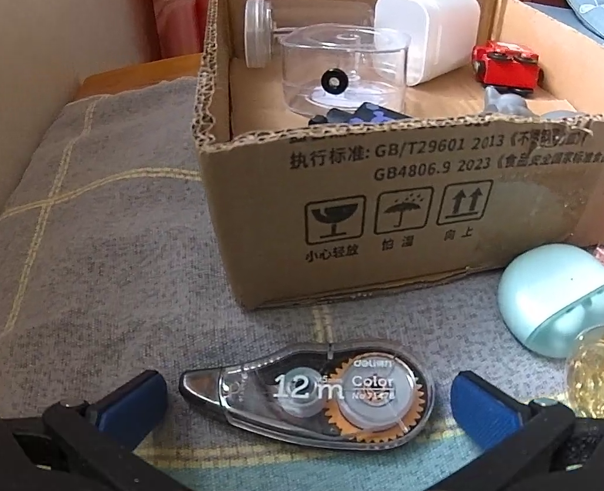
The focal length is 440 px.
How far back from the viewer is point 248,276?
154mm

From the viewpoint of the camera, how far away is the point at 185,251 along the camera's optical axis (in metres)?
0.191

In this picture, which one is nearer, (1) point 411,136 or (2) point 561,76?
(1) point 411,136

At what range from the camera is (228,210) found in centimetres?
13.2

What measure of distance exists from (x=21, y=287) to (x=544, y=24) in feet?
1.278

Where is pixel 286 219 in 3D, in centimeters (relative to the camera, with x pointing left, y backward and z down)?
(0.5, -13.8, -0.8)

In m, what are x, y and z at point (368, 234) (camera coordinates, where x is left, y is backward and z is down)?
(-0.023, -0.151, -0.004)

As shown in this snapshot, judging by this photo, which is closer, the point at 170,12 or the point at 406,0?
the point at 406,0

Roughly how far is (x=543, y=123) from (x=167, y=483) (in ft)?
0.487

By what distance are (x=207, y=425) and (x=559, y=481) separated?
0.116 meters

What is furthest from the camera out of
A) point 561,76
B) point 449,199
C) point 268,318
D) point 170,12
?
point 170,12

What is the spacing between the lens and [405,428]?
0.423 ft

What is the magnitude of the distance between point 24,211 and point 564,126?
0.277 metres

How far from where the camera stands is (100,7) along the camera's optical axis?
0.420 metres

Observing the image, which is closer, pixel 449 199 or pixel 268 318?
pixel 449 199

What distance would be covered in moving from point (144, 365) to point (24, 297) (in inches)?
3.16

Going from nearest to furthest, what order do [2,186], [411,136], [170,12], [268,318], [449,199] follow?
[411,136]
[449,199]
[268,318]
[2,186]
[170,12]

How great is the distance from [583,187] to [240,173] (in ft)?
0.447

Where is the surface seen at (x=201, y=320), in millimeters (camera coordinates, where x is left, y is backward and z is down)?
(40, -168, 29)

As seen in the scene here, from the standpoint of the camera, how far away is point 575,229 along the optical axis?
0.171m

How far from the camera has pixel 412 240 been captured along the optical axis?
6.21 inches

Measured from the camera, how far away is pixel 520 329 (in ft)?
0.483

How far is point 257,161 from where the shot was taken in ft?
0.398
